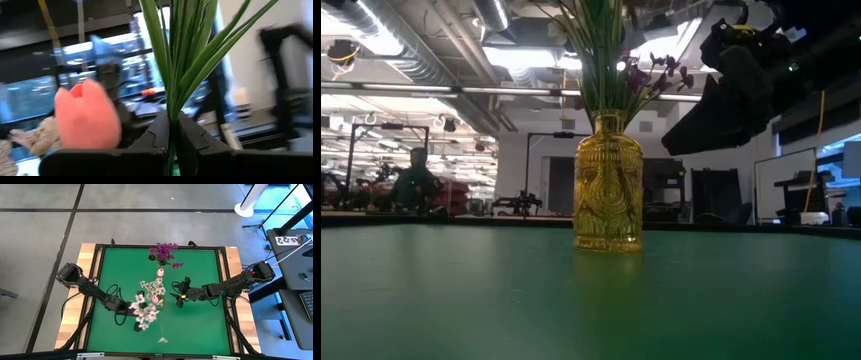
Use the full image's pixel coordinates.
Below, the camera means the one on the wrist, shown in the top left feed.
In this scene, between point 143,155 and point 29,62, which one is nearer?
point 143,155

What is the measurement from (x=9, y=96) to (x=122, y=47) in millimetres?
2160

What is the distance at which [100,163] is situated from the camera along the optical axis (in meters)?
0.036

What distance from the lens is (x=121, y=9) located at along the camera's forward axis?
275.1 centimetres

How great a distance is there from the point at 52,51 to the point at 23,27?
0.724m

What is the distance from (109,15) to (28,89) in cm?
191.5

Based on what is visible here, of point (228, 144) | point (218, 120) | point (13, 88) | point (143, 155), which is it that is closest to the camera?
point (143, 155)

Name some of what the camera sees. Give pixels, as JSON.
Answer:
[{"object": "pink tulip bud", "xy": [87, 117]}]

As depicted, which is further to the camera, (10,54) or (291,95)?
(10,54)

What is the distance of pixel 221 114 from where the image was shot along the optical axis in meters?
0.565

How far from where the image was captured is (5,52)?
2.791 meters

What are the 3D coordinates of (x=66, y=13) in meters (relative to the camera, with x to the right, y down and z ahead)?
(-1.628, -1.356, 2.783)

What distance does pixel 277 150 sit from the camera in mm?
571

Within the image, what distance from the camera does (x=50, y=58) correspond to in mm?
2763

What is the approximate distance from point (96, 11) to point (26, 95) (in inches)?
74.83

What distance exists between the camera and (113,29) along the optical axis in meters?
2.737

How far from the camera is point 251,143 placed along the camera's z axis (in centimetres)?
57.5

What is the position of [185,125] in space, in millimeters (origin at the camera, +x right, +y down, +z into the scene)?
(14, 18, 81)
